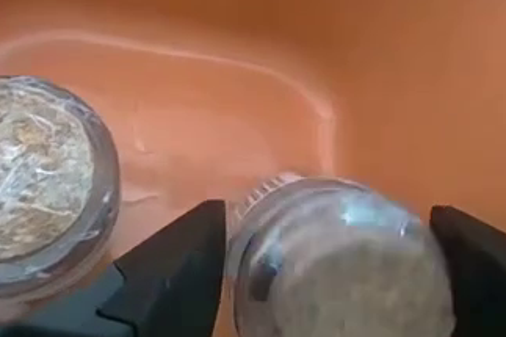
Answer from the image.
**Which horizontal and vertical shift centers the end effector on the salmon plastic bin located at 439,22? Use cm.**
The move is 2.9 centimetres to the right and 3.6 centimetres up.

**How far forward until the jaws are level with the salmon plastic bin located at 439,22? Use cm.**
3.6 centimetres in the pointing direction.

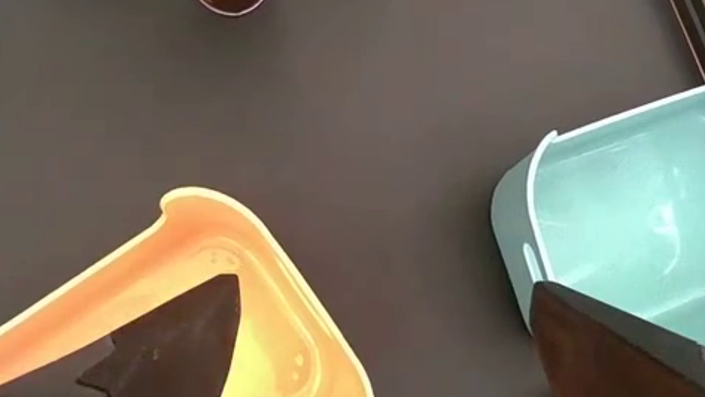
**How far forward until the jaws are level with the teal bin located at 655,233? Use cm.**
19.0 centimetres in the pointing direction.

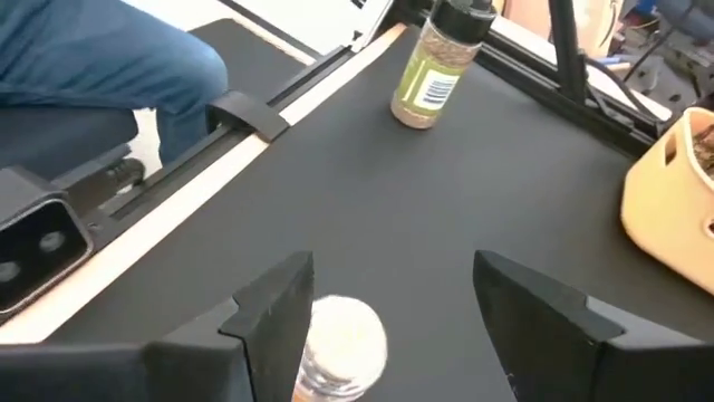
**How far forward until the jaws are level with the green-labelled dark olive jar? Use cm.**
19.6 centimetres in the pointing direction.

